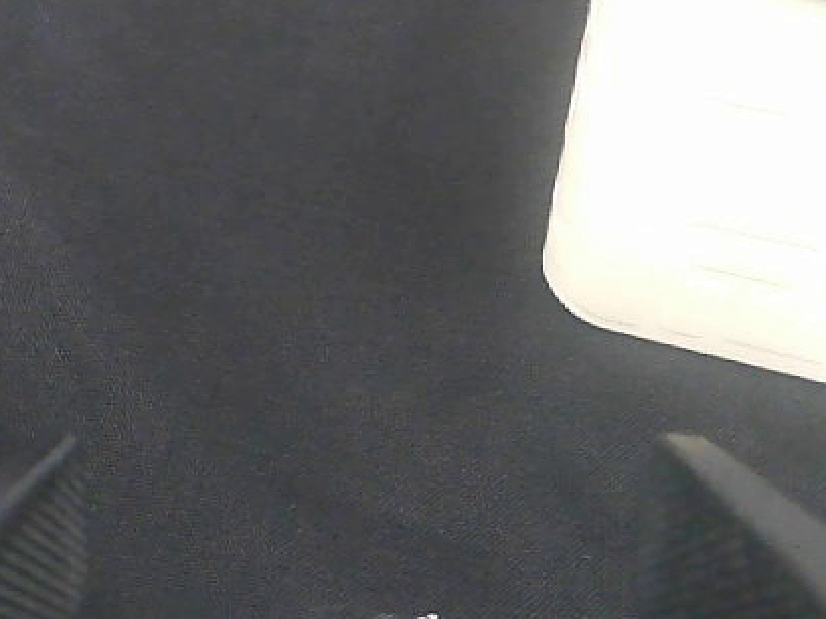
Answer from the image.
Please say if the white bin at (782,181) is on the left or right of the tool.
Right.
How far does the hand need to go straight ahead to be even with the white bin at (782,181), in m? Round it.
0.21 meters.
